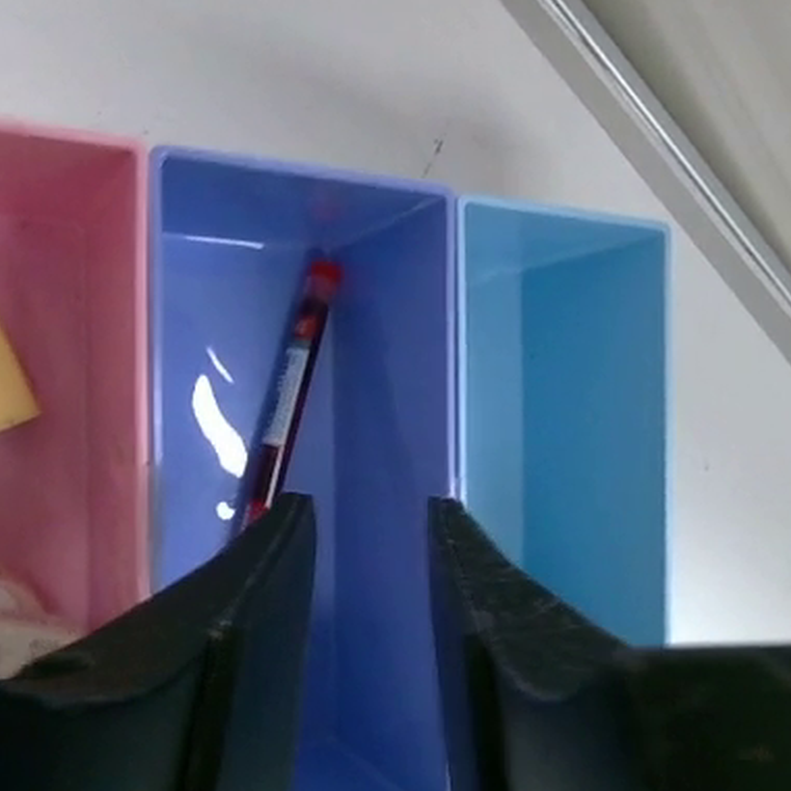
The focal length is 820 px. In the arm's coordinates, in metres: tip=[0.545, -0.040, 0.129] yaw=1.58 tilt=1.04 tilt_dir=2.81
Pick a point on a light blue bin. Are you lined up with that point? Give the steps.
Light blue bin: pixel (563, 287)
Where the gripper would land if lowered straight down: (207, 496)
Offset right in the image ≈ 0.113 m
Offset up in the image ≈ 0.068 m
Image right, in the arm's axes = (cos(yaw), sin(yaw)) = (cos(1.58), sin(1.58)) = (-0.009, 1.000)
Image up, in the arm's axes = (-sin(yaw), cos(yaw)) = (-1.000, -0.009)
Move = offset right × image right + offset up × image up = 0.113 × (-0.009, 1.000) + 0.068 × (-1.000, -0.009) = (-0.069, 0.112) m
Goal = tip + move = (0.545, -0.040) + (-0.069, 0.112) = (0.476, 0.072) m
Distance to move = √((-0.069)² + 0.112²) = 0.132 m
Lined up (within 0.02 m)? 0.132 ≥ 0.02, so no
